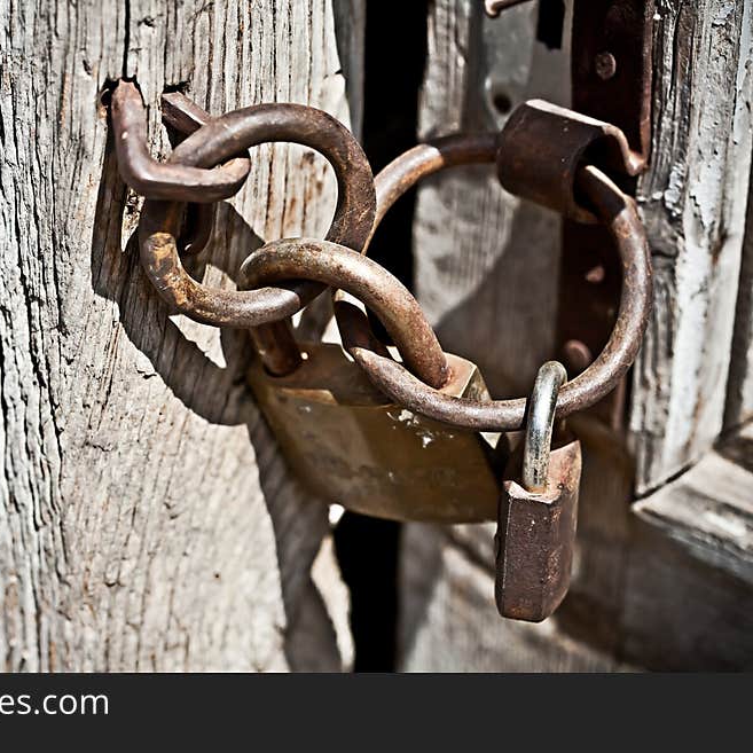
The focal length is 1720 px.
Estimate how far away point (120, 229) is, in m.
0.429
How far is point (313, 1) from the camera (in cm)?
44.3
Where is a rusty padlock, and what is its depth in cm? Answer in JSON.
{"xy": [361, 416], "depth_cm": 45.2}
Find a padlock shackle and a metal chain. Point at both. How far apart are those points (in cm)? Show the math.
Padlock shackle: at (541, 425), depth ≈ 41.4 cm
Metal chain: at (354, 230), depth ≈ 42.9 cm
Offset in the image plane ≈ 6.5 cm
Depth offset = 42.9 - 41.4 = 1.5 cm
Total distance = sqrt(offset in the image plane^2 + depth offset^2) = sqrt(6.5^2 + 1.5^2) = 6.7 cm
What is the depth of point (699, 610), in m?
0.526
